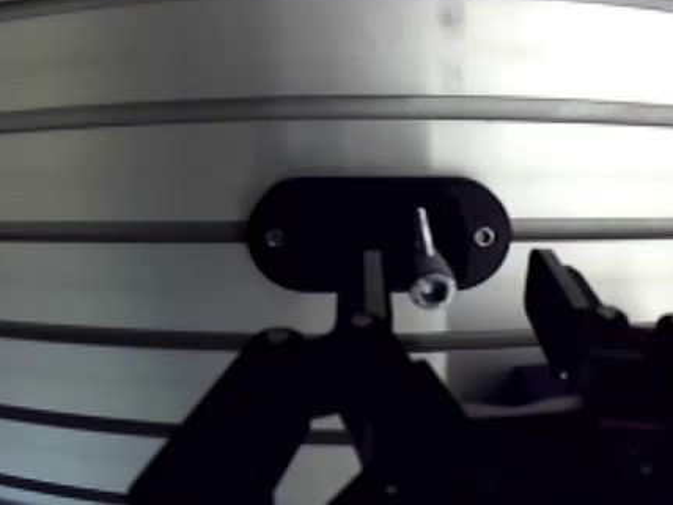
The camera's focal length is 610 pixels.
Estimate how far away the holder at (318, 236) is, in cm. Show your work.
True span ≈ 10.7 cm
Opposite edges: (242, 234), (511, 234)
Apparent span = 511 - 242 = 269 px
Distance = focal length × true span / apparent span = 610 × 10.7 / 269 = 24.3 cm
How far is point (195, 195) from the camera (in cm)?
24.2
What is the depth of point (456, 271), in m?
0.240
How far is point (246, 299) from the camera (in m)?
0.252
